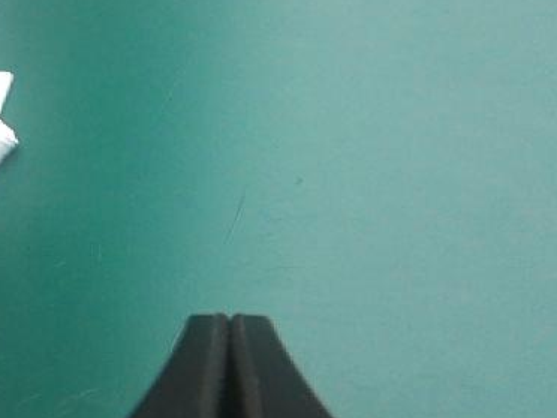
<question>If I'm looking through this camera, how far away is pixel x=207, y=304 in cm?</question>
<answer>41.3</answer>
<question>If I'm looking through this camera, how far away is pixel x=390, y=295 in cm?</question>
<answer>40.8</answer>
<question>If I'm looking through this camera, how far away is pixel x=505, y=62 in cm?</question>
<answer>45.7</answer>
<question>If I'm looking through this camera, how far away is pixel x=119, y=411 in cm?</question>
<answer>39.5</answer>
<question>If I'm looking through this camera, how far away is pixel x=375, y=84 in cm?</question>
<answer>45.9</answer>
